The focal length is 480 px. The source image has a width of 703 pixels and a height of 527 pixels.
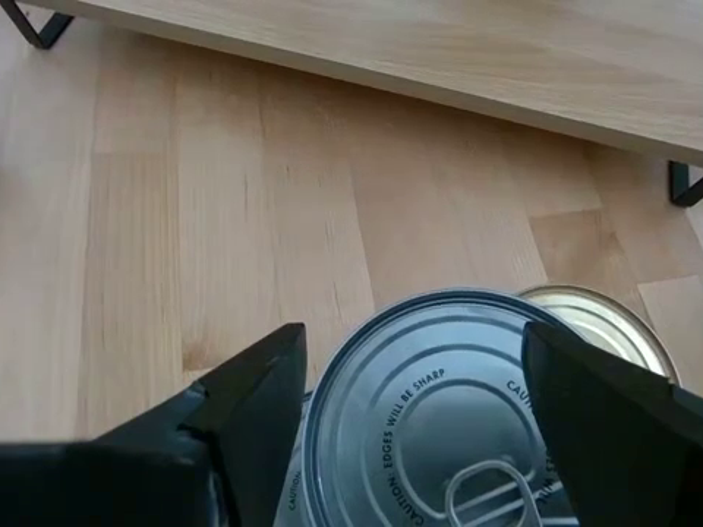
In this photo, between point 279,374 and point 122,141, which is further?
point 122,141

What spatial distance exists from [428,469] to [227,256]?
161 mm

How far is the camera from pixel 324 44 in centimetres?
25.0

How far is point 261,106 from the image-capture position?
289 millimetres

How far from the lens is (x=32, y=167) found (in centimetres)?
26.7

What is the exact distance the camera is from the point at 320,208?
10.32 inches

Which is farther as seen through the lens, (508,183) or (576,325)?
(508,183)

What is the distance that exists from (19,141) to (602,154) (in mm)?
340

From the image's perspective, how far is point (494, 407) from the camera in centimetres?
12.8

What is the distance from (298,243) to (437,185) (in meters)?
0.086

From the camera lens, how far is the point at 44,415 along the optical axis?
0.217 meters

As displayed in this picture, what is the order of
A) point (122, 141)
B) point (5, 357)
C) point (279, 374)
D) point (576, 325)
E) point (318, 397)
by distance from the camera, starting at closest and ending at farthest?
point (279, 374) → point (318, 397) → point (576, 325) → point (5, 357) → point (122, 141)

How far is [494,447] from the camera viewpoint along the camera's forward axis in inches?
4.90

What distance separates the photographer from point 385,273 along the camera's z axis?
0.248m

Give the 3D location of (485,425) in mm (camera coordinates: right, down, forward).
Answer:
(36, 43, 127)

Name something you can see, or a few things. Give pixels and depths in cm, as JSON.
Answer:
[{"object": "silver-topped can", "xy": [451, 410], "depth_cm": 12.9}]

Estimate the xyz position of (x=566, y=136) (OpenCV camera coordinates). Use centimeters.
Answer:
(13.2, -7.8, 28.6)

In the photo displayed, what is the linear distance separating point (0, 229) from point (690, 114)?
364mm
